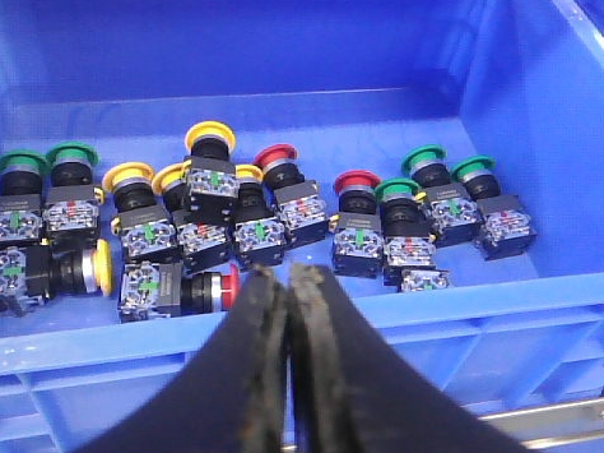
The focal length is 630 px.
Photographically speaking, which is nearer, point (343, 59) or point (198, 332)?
point (198, 332)

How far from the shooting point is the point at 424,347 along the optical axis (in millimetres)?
313

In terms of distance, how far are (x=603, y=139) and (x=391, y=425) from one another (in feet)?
1.271

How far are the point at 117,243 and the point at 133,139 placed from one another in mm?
106

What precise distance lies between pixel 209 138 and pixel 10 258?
156 millimetres

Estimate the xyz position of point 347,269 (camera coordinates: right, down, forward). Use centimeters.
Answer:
(3.2, 3.1, 45.8)

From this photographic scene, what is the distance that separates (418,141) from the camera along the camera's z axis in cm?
55.5

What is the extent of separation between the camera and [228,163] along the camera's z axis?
446 millimetres

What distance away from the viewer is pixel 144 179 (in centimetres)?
45.6

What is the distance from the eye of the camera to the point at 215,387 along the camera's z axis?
0.245 feet

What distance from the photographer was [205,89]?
1.782 ft

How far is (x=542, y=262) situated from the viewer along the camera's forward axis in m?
0.476

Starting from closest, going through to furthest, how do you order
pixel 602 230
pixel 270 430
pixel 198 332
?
pixel 270 430, pixel 198 332, pixel 602 230

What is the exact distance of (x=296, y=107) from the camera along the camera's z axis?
55.9cm

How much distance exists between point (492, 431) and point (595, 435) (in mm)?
388

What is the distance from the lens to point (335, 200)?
1.655 ft

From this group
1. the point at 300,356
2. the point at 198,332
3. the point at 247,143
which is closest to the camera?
the point at 300,356

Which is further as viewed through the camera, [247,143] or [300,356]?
[247,143]

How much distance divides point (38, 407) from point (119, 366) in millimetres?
42

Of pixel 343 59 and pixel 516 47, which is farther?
pixel 343 59

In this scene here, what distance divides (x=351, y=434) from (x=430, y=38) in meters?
0.531

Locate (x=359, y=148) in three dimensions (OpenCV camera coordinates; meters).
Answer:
(0.050, -0.067, 0.541)

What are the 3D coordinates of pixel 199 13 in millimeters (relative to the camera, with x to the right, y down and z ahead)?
(-80, -166, 477)
